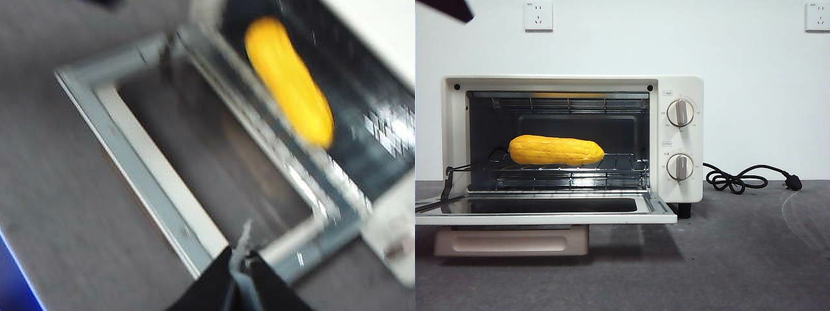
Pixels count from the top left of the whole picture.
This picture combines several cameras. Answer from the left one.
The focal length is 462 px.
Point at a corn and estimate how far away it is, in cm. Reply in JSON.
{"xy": [290, 81], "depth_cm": 41.4}
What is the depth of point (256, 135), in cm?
50.6
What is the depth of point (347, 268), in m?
0.457
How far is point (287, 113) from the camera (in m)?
0.427
